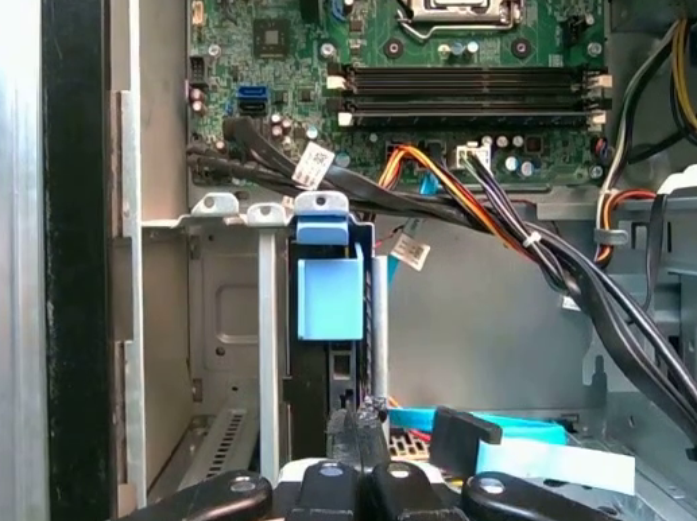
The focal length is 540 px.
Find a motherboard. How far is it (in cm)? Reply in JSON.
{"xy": [366, 23], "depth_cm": 30.9}
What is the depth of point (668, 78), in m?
0.312
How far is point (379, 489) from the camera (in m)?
0.108
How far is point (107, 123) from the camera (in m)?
0.155
